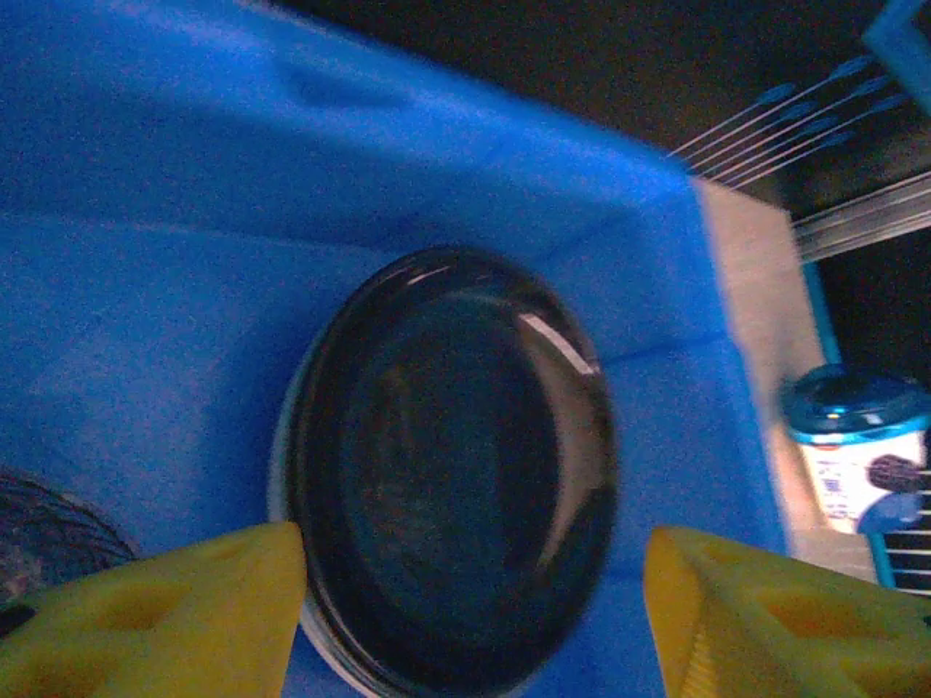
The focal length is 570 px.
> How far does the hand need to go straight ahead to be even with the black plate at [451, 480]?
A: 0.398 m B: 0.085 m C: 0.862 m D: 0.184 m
B
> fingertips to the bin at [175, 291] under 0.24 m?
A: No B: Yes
B
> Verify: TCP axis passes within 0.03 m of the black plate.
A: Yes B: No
B
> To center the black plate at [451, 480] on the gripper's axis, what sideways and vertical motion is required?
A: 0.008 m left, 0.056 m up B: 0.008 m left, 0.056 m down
B
